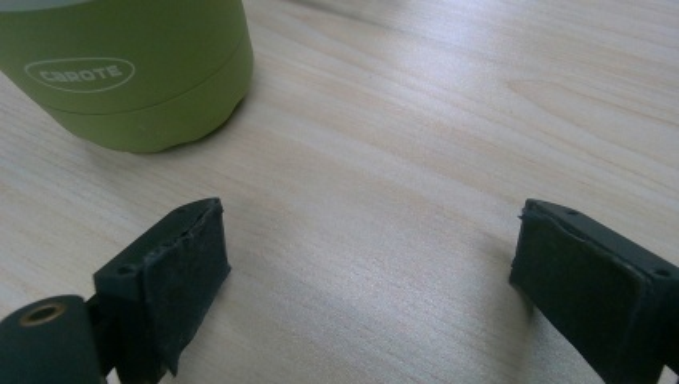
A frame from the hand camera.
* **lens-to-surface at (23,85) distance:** 8.8 centimetres
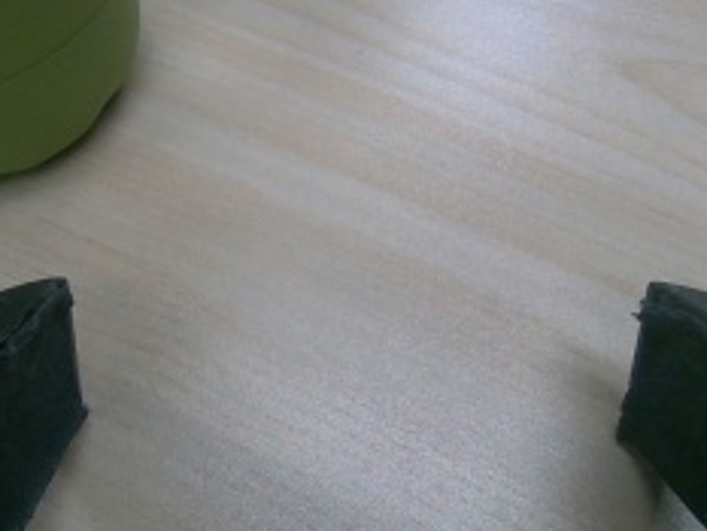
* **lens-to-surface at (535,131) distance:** 13.1 centimetres
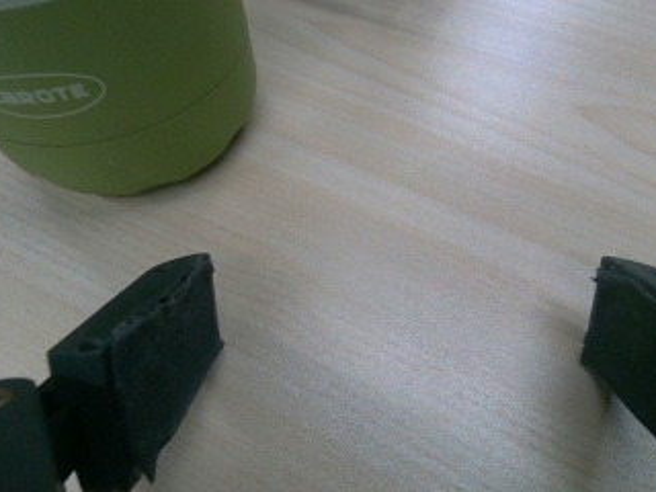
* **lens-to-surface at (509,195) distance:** 11.7 centimetres
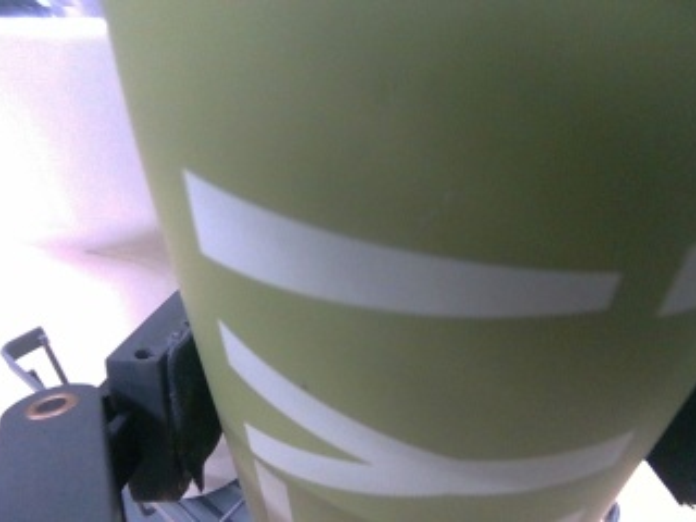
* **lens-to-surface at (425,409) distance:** 4.8 centimetres
